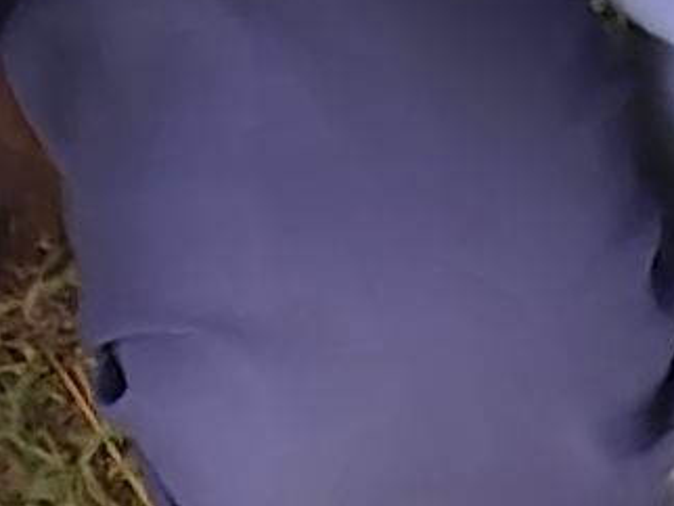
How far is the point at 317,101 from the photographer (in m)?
0.283

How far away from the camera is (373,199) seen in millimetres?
265

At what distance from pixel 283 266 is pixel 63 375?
0.445m

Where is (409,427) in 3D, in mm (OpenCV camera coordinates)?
(13, 31, 247)

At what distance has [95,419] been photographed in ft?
2.201

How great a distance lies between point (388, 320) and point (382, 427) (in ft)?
0.064

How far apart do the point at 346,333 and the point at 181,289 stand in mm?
44

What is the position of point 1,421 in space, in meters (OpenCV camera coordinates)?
(-0.165, 0.082, 0.676)

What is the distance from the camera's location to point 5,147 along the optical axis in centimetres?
68.4

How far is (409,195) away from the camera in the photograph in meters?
0.264

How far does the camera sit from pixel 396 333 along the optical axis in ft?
0.818

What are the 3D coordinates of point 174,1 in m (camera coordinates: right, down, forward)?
(-0.037, -0.058, 0.315)

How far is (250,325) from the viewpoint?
0.259 metres

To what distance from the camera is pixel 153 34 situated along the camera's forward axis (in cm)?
32.1

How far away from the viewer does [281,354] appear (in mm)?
255
